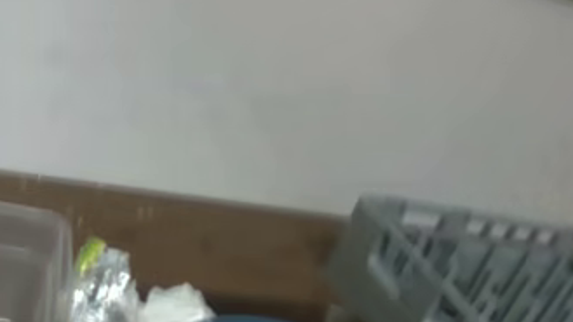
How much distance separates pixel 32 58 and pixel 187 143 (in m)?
0.203

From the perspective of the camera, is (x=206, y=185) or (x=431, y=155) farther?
(x=431, y=155)

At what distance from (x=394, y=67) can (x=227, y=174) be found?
0.250 metres

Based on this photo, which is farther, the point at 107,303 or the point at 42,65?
the point at 42,65

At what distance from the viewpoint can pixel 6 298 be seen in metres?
0.381

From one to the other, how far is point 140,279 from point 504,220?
461 millimetres

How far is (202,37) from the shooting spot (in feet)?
2.038

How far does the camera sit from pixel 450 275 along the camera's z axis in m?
0.710

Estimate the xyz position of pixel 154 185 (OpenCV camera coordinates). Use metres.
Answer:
(-0.162, 0.030, 0.674)

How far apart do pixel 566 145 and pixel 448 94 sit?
25.8cm

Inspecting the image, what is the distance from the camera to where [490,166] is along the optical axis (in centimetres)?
88.9

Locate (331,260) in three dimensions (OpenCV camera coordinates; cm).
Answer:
(4.7, 10.9, 63.6)

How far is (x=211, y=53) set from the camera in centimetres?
63.3

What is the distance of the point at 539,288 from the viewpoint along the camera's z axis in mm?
760

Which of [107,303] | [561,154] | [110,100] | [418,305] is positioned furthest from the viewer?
[561,154]

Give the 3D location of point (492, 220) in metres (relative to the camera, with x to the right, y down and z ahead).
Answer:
(0.245, 0.072, 0.733)

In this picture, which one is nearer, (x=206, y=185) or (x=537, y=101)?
(x=206, y=185)

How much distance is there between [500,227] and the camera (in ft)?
2.454

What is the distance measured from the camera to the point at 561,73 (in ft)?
2.836

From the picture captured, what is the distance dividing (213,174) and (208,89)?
0.112 m

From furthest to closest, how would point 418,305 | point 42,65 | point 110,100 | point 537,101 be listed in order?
1. point 537,101
2. point 110,100
3. point 42,65
4. point 418,305

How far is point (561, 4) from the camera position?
80.9 cm

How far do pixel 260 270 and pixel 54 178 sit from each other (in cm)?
25.5
